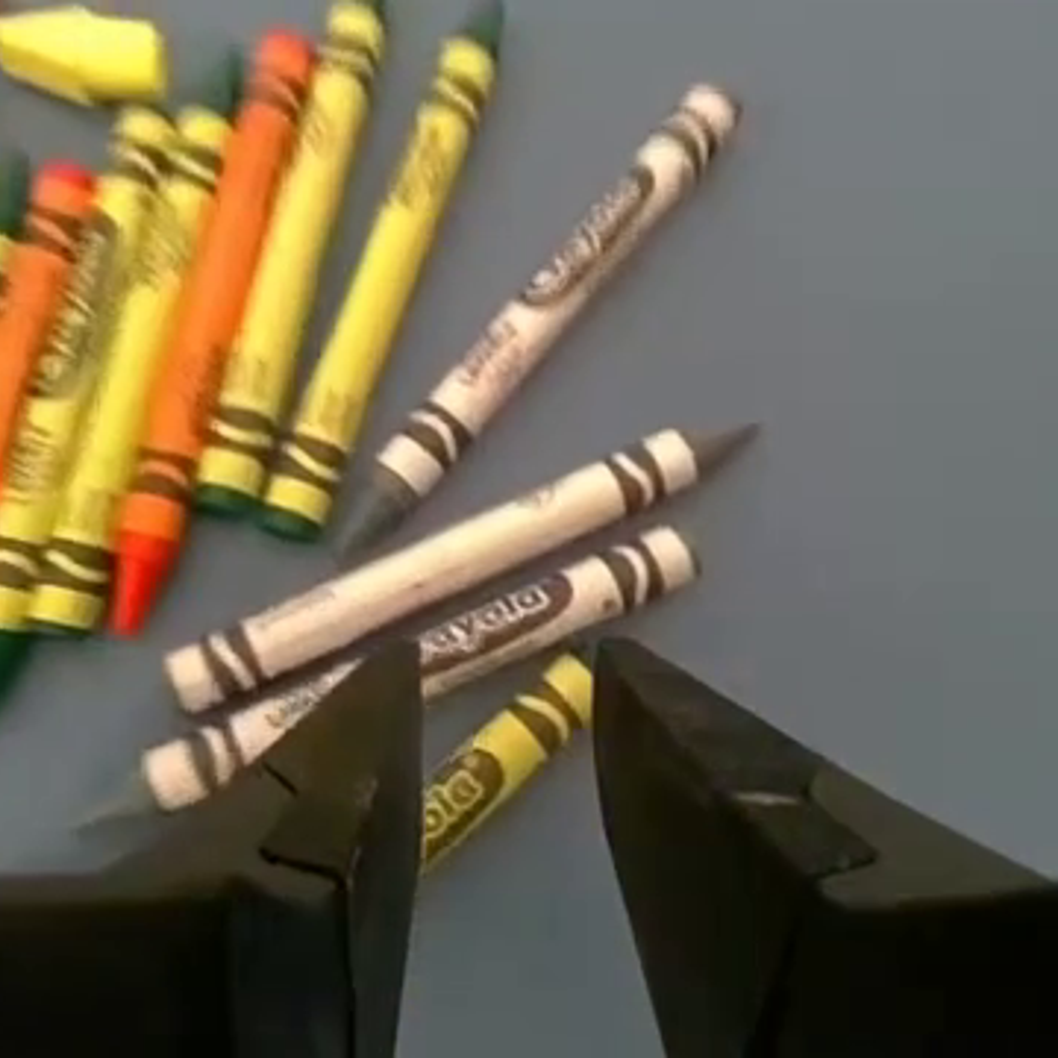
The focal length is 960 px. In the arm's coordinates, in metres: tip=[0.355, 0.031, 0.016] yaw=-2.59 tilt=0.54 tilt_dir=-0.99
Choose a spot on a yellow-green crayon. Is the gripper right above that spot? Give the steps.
Yellow-green crayon: pixel (489, 768)
Where the gripper would land: (508, 690)
Offset right in the picture ≈ -0.003 m
Offset up in the picture ≈ -0.011 m
Picture right, in the arm's axes = (cos(yaw), sin(yaw)) = (cos(-2.59), sin(-2.59)) = (-0.852, -0.524)
Picture up, in the arm's axes = (-sin(yaw), cos(yaw)) = (0.524, -0.852)
Move = offset right × picture right + offset up × picture up = -0.003 × (-0.852, -0.524) + (-0.011) × (0.524, -0.852) = (-0.003, 0.011) m
Goal = tip + move = (0.355, 0.031) + (-0.003, 0.011) = (0.352, 0.042) m
Distance to move = √((-0.003)² + 0.011²) = 0.011 m
Lined up (within 0.02 m)? 0.011 < 0.02, so yes
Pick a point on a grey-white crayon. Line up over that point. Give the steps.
Grey-white crayon: pixel (448, 421)
Where the gripper would land: (508, 690)
Offset right in the picture ≈ -0.008 m
Offset up in the picture ≈ 0.037 m
Picture right, in the arm's axes = (cos(yaw), sin(yaw)) = (cos(-2.59), sin(-2.59)) = (-0.852, -0.524)
Picture up, in the arm's axes = (-sin(yaw), cos(yaw)) = (0.524, -0.852)
Move = offset right × picture right + offset up × picture up = -0.008 × (-0.852, -0.524) + 0.037 × (0.524, -0.852) = (0.026, -0.027) m
Goal = tip + move = (0.355, 0.031) + (0.026, -0.027) = (0.381, 0.004) m
Distance to move = √(0.026² + (-0.027)²) = 0.037 m
Lined up already (within 0.02 m)? 0.037 ≥ 0.02, so no
